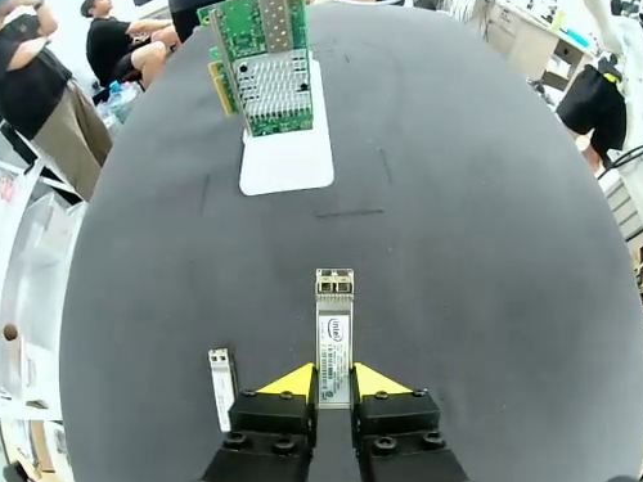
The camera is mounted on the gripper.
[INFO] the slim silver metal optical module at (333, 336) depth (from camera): 105 millimeters
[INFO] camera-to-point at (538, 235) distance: 192 millimeters
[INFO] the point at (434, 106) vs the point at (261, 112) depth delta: 89 millimeters
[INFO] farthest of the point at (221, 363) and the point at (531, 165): the point at (531, 165)
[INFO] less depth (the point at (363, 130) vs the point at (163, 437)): the point at (163, 437)
